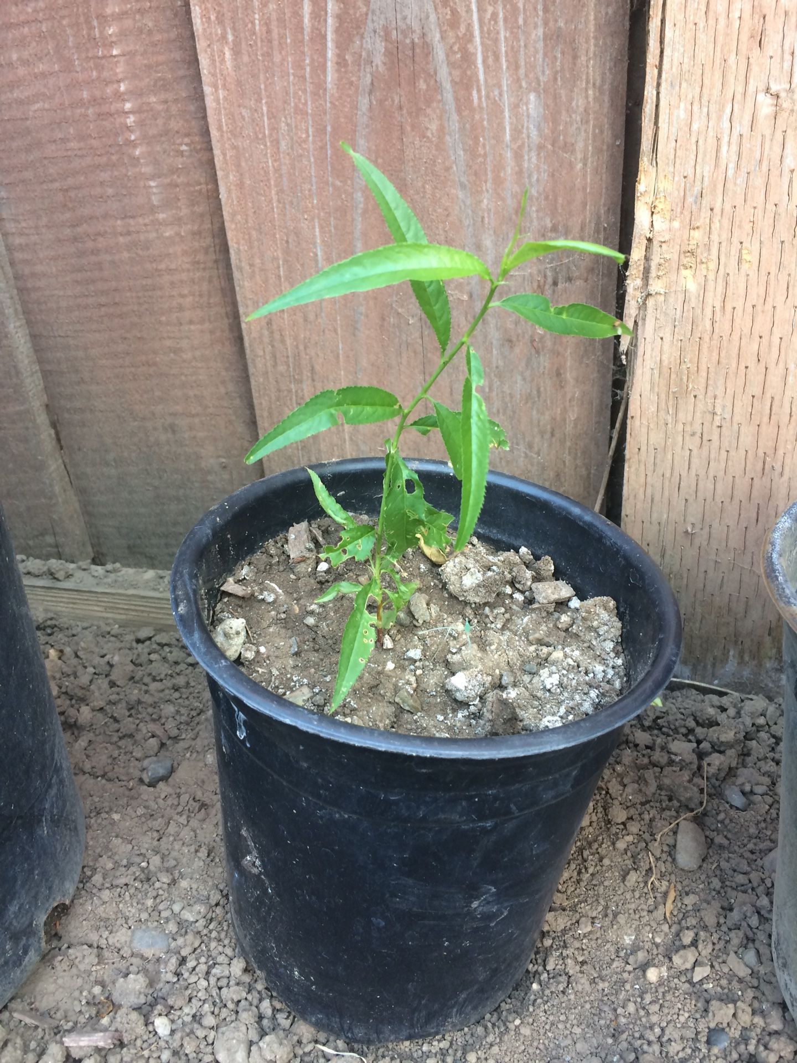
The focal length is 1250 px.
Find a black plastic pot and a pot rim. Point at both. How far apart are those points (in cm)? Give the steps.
Black plastic pot: pixel (406, 812), depth ~ 41.0 cm
Pot rim: pixel (413, 742), depth ~ 38.5 cm
Offset in the image plane ~ 2.7 cm
Depth offset = 41.0 - 38.5 = 2.5 cm
Straight-line distance = sqrt(offset in the image plane**2 + depth offset**2) = sqrt(2.7**2 + 2.5**2) = 3.7 cm
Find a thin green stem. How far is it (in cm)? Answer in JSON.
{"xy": [399, 431], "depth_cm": 40.7}
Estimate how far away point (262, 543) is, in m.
0.50
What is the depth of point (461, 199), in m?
0.50
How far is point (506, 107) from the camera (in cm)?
48.3
